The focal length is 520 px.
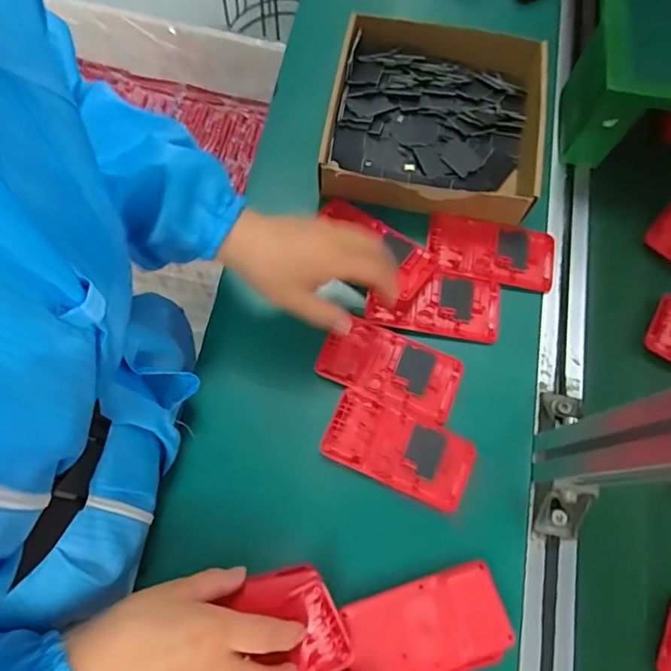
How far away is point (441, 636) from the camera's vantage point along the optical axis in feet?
1.250

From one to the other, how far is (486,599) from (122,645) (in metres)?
0.253

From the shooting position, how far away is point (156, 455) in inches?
14.81

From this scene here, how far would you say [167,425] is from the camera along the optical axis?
0.388 meters

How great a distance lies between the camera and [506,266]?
19.35 inches

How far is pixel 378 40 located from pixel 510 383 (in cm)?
39.3

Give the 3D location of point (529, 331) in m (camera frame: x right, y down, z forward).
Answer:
(0.179, -0.004, 0.481)

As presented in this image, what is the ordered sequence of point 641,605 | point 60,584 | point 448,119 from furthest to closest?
point 448,119 → point 641,605 → point 60,584

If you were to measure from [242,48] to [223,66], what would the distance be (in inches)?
2.71

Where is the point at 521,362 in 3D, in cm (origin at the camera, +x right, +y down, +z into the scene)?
(16.9, 2.5, 47.4)

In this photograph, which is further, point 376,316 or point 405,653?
point 376,316

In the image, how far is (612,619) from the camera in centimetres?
45.2

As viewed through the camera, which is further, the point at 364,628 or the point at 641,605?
the point at 641,605

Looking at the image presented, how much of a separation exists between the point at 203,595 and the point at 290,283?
215 mm

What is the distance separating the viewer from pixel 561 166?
1.743 ft

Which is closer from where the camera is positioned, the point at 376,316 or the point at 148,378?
the point at 148,378

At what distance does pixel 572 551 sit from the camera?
0.427 meters

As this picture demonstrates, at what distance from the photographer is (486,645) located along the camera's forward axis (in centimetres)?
38.0

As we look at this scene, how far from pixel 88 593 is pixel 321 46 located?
71.1 centimetres

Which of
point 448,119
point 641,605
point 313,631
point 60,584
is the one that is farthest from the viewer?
point 448,119

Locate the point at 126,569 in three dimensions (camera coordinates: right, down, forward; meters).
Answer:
(-0.143, 0.160, 0.359)

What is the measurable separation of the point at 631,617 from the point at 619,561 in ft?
0.150

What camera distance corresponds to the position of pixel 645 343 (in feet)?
1.574
